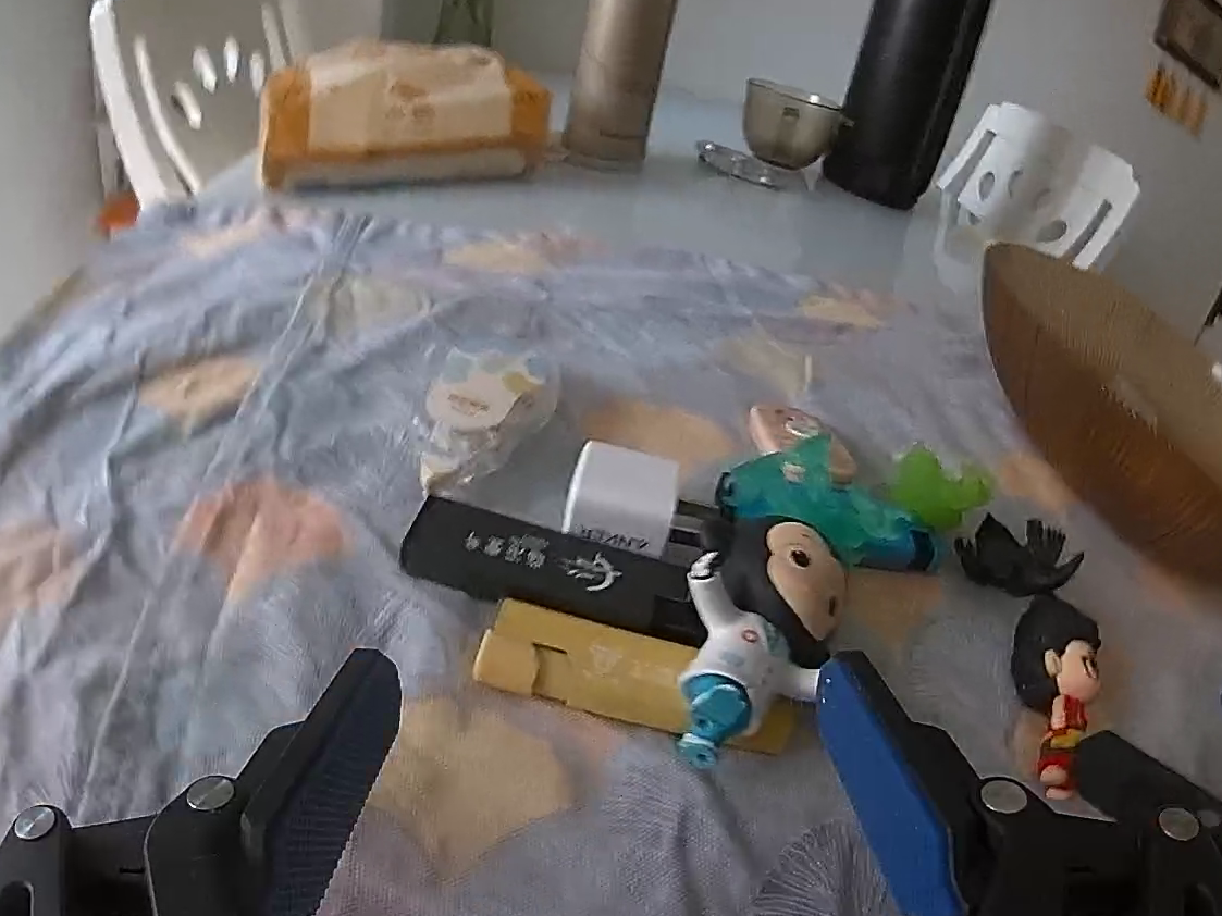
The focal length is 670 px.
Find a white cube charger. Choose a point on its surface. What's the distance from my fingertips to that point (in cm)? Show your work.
Where the fingertips would meet: at (600, 655), depth ~ 13.1 cm
White cube charger: at (620, 490), depth ~ 18.4 cm
Ahead = object depth - fingertip depth = 18.4 - 13.1 = 5.3 cm
Right of the fingertips ~ 0.6 cm
Down from the fingertips ~ -3.2 cm
Distance = sqrt(ahead**2 + right**2 + down**2) = sqrt(5.3**2 + 0.6**2 + (-3.2)**2) = 6.2 cm
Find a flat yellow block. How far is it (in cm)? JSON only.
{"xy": [597, 658], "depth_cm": 15.9}
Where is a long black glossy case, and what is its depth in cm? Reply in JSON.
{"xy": [532, 560], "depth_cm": 17.6}
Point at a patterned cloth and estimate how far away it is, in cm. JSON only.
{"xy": [173, 517], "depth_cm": 17.5}
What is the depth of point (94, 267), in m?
0.270
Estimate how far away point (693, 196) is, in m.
0.479
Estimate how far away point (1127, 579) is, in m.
0.237
